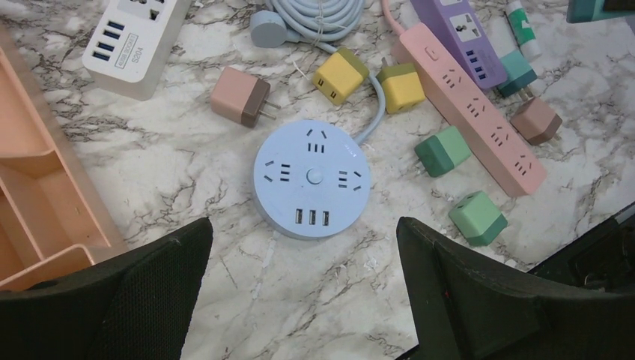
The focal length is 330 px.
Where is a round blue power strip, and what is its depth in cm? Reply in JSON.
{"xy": [311, 172], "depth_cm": 28.9}
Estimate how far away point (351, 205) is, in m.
0.293
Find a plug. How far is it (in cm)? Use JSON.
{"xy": [239, 97], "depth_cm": 29.0}
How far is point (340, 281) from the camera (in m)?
0.305
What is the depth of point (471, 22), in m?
0.384
